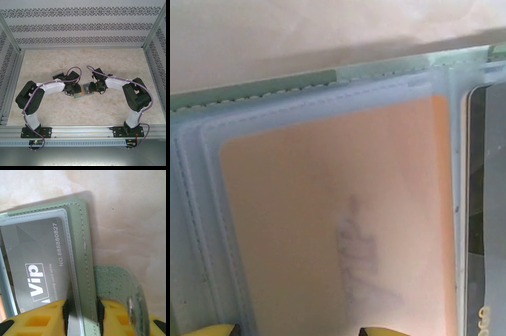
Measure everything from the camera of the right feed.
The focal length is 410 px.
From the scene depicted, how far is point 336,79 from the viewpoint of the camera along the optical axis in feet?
0.316

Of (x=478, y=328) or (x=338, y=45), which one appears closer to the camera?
(x=338, y=45)

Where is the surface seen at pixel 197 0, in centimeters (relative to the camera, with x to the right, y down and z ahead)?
(-2.8, -3.4, 8.1)

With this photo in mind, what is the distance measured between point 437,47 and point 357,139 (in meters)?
0.033

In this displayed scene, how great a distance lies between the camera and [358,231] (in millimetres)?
100

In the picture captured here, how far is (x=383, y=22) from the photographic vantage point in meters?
0.100

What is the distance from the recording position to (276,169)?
0.090m

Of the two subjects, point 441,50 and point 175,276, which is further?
point 441,50

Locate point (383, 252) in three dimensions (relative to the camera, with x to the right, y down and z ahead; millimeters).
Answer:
(12, 22, 104)

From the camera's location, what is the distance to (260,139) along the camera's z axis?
0.088 m

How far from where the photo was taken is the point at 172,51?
8.1 centimetres

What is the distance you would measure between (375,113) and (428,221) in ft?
0.105

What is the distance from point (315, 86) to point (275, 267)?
0.139ft

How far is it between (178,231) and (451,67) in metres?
0.078

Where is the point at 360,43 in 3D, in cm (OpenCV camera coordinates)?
(0.5, -2.9, 9.9)

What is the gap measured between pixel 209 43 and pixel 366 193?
0.049 m

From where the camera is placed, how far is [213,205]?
0.279ft

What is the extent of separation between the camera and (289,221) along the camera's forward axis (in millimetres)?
92

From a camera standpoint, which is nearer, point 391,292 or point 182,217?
point 182,217

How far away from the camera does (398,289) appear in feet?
0.353

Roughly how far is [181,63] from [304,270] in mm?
54
